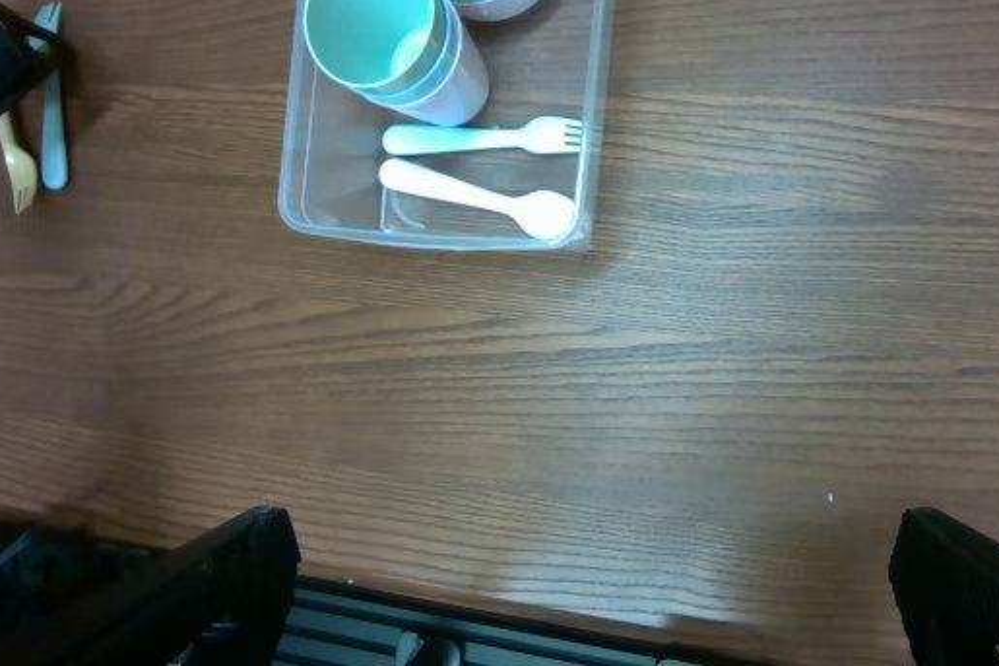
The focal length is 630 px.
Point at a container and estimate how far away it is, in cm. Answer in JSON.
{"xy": [544, 51], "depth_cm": 44.6}
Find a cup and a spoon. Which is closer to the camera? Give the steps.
Cup: pixel (388, 43), depth ≈ 38.5 cm
Spoon: pixel (540, 210), depth ≈ 42.7 cm
Comparison: 38.5 < 42.7
Answer: cup
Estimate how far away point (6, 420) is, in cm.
52.1
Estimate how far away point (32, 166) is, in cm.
52.1
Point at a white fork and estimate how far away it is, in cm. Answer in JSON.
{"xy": [547, 134], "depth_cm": 42.5}
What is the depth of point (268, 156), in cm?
48.5
